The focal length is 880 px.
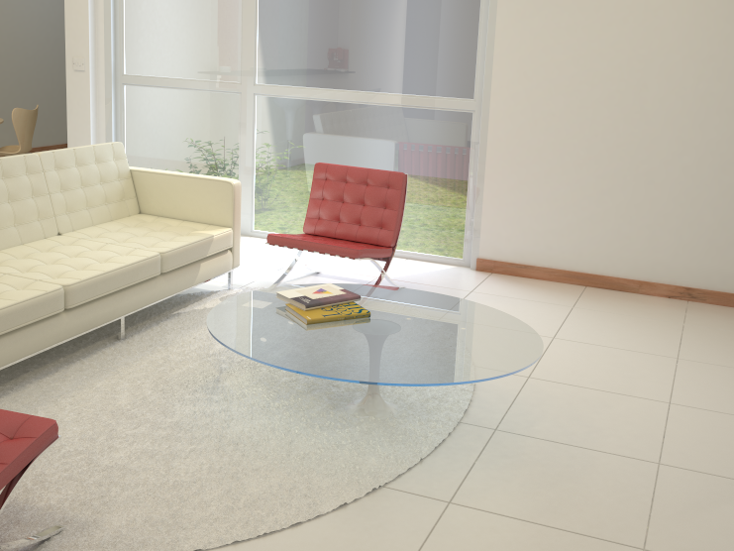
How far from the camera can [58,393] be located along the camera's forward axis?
4.10 meters

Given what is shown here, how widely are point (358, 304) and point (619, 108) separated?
2.83 meters

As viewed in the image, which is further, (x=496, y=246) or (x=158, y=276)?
(x=496, y=246)

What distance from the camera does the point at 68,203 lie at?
209 inches

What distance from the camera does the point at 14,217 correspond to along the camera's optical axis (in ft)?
16.1

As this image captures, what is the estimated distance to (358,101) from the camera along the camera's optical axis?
22.2ft

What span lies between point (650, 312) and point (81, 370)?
3571 mm

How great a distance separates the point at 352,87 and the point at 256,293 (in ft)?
9.41

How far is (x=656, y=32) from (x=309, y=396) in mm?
3504

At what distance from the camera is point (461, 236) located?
6705 millimetres

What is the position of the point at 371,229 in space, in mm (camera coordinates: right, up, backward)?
(34, 310, -5871)

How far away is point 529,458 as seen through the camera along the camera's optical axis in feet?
12.1

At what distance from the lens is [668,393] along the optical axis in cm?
444

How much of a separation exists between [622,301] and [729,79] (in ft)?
5.35

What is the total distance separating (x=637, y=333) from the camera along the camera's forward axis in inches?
211

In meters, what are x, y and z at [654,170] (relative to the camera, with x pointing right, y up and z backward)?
(1.98, 0.72, -5.99)

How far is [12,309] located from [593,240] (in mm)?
3973

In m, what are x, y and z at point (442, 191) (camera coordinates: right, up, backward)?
(0.58, 0.64, -6.68)

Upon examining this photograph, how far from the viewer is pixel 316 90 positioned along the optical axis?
6.87m

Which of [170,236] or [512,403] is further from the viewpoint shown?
[170,236]

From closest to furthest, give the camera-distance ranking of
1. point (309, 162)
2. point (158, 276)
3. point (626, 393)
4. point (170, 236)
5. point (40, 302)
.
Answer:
point (40, 302) < point (626, 393) < point (158, 276) < point (170, 236) < point (309, 162)

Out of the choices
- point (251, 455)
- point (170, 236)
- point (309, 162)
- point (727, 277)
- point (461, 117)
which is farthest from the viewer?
point (309, 162)

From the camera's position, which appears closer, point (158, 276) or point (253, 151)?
point (158, 276)
